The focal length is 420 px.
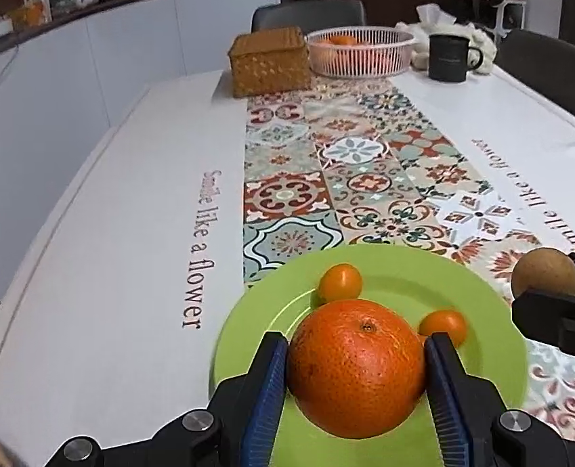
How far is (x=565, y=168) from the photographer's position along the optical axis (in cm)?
46.2

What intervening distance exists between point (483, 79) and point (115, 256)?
2.621 feet

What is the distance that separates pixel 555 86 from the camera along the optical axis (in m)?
0.674

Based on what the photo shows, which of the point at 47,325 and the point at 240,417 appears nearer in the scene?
the point at 240,417

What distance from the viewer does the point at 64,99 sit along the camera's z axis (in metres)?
1.367

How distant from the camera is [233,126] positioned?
2.233 ft

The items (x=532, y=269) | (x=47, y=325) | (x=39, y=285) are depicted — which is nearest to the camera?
(x=532, y=269)

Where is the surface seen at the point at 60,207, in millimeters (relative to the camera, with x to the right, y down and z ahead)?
(-333, -38, 543)

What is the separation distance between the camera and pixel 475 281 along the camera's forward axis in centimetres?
30.3

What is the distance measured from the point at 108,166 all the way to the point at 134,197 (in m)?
0.146

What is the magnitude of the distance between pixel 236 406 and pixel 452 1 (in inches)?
92.99

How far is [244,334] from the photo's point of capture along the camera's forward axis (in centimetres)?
29.8

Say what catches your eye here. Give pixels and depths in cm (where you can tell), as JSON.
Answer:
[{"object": "green plate", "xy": [252, 340]}, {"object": "black mug", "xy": [449, 59], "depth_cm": 74.4}, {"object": "wicker box", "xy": [269, 62], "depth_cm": 75.9}]

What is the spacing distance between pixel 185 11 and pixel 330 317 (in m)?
1.853

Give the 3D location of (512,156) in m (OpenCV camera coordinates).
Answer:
(0.302, -0.107, 0.500)

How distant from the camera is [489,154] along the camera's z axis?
19.96 inches

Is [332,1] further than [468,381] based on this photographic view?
Yes

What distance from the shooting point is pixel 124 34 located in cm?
162.0
